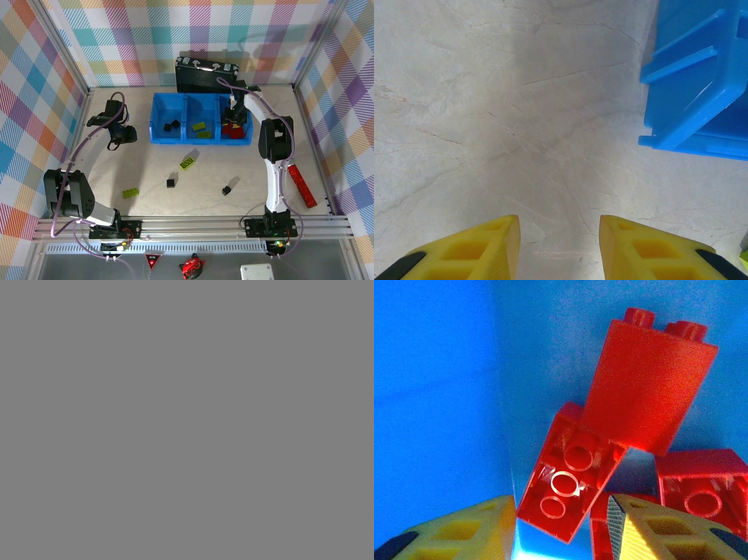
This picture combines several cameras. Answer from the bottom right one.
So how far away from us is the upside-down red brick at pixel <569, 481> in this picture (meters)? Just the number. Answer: 0.107
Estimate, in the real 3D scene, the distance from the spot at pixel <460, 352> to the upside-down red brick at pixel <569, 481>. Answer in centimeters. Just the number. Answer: 7.3
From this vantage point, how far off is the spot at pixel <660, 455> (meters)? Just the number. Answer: 0.082
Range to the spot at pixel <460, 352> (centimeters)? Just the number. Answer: 9.1
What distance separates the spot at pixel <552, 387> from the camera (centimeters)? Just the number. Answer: 11.3
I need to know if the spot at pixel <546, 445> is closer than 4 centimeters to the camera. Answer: nope
